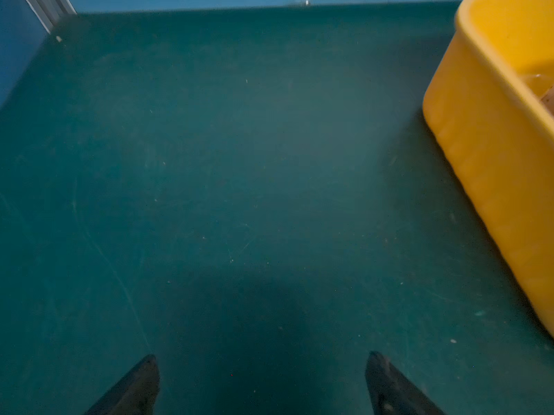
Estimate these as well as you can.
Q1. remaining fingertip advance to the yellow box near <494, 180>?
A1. 7.6 centimeters

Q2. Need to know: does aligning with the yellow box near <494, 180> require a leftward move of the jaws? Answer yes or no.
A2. no

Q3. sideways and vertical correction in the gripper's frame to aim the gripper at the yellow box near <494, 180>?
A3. right by 14.4 centimeters and up by 4.3 centimeters

